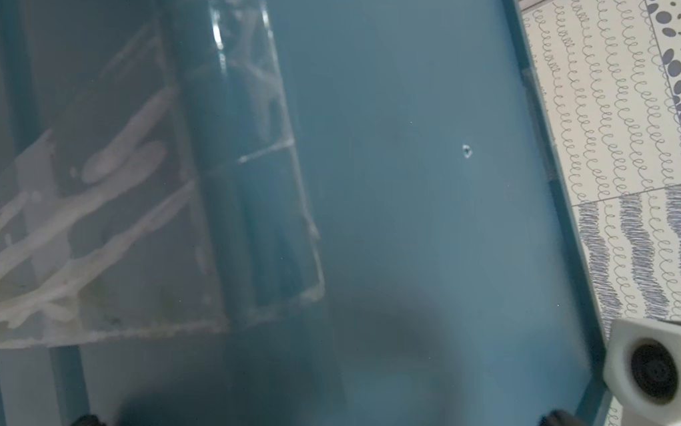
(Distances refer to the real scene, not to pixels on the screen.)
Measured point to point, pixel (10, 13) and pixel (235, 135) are 8.8cm apart.
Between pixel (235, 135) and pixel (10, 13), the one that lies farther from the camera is pixel (10, 13).
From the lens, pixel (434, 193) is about 13.1cm away.
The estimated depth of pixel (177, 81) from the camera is 6.9cm.
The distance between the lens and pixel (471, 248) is 14.3cm.
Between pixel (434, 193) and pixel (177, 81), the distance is 8.3cm.
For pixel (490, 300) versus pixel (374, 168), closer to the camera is pixel (374, 168).
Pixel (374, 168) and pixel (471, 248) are 5.0cm apart.
